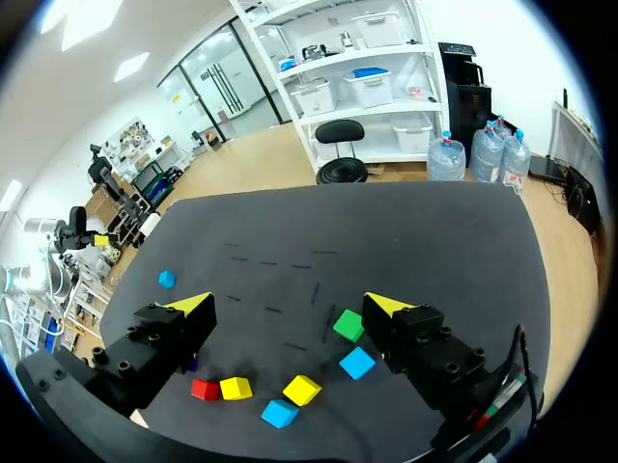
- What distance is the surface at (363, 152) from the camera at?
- Maybe 1.53 meters.
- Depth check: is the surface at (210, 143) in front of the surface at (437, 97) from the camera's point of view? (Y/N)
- N
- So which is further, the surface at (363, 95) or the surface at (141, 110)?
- It would be the surface at (141, 110).
